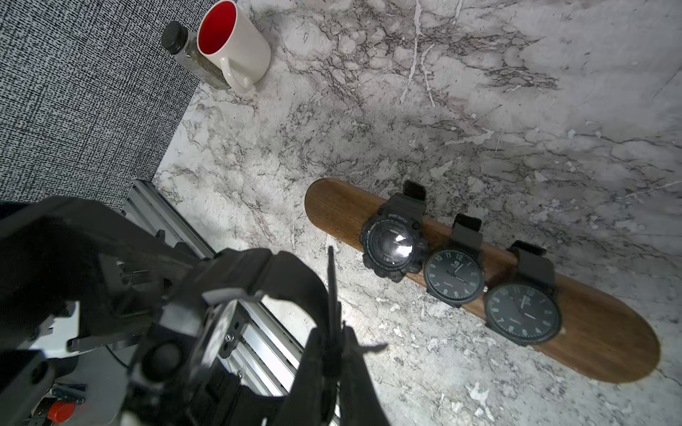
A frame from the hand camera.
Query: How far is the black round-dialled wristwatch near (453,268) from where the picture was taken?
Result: Roughly 18 centimeters.
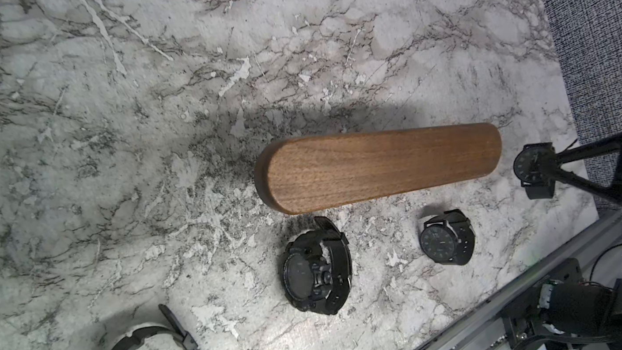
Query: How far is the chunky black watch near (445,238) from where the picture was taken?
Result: Roughly 32 centimeters.
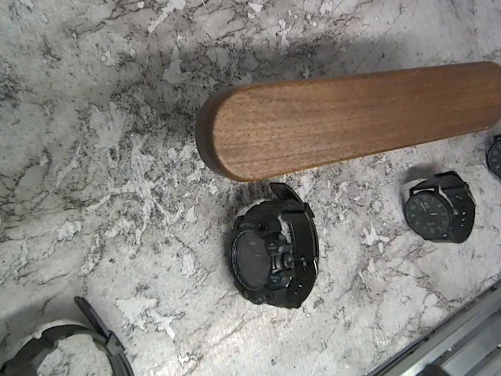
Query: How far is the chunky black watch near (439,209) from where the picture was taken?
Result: Roughly 32 centimeters.
